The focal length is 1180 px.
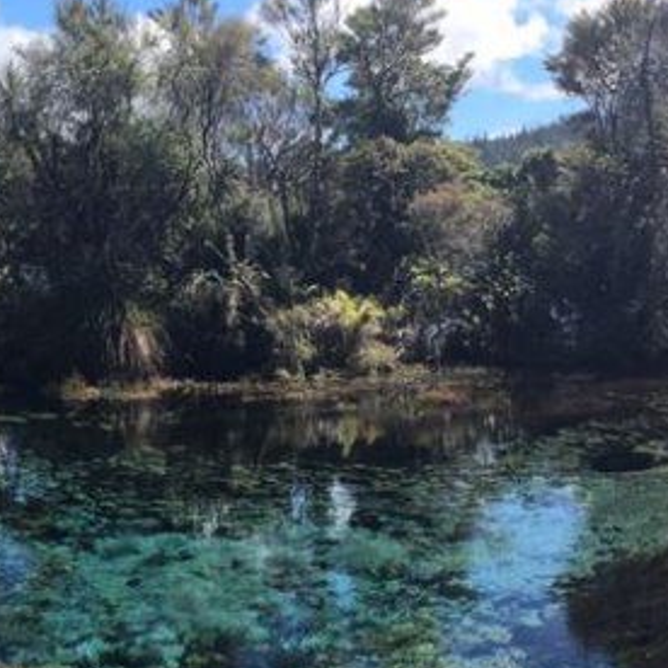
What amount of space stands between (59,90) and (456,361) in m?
15.5

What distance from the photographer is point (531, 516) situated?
19917 millimetres

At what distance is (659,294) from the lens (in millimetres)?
37955

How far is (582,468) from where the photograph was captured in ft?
78.4

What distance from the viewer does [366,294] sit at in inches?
1757

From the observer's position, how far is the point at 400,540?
18700mm

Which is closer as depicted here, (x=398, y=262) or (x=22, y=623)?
(x=22, y=623)

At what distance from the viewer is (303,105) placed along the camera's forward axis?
44.8m

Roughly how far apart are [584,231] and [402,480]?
18744 mm

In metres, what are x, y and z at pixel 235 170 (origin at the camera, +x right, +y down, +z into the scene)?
(-3.46, -5.80, 42.70)

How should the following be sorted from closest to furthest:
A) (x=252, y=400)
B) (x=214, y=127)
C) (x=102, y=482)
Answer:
(x=102, y=482)
(x=252, y=400)
(x=214, y=127)

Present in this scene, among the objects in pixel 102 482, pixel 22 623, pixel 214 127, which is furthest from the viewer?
pixel 214 127

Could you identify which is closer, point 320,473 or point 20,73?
point 320,473

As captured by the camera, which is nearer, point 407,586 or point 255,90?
point 407,586

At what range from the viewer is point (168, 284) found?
129 ft

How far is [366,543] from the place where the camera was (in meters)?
18.6

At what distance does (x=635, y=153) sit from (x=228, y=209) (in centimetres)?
1388

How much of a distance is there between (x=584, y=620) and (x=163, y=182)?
91.1 feet

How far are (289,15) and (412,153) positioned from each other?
7162 mm

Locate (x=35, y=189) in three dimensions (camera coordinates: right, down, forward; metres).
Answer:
(-9.53, -4.59, 38.78)

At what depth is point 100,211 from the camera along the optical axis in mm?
38949

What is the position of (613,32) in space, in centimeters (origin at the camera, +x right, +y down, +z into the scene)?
(956, -1029, 4040)

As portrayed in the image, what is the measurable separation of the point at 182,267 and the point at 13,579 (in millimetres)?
23827
